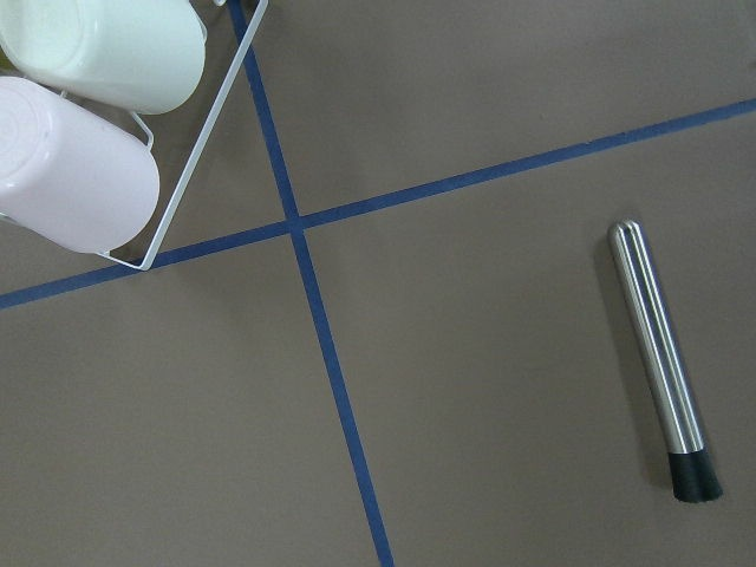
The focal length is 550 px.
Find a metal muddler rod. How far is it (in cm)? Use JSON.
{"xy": [693, 478], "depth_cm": 39.2}
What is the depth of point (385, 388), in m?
0.404
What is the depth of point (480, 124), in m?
0.423
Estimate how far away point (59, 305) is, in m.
0.392
